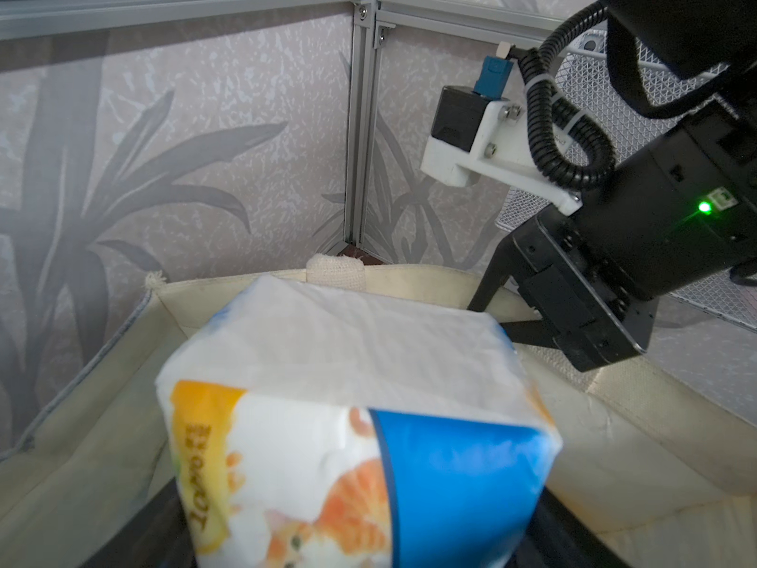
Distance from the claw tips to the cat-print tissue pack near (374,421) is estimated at 4.8 centimetres.
